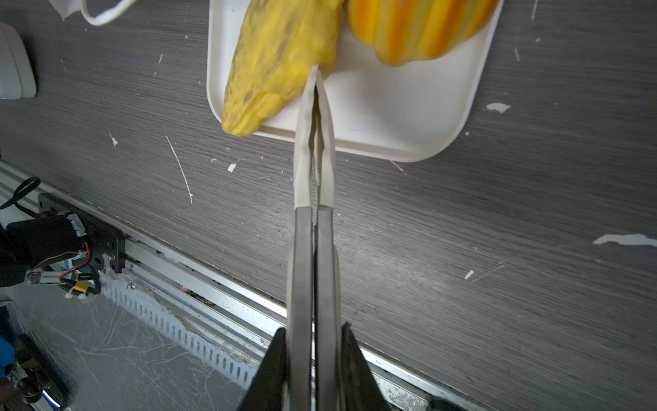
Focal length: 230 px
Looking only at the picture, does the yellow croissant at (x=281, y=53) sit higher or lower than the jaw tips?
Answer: higher
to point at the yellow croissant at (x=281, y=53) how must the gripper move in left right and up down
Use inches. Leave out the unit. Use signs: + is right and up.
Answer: -0.7, 4.1
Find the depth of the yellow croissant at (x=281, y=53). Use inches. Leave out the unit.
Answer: 5.8
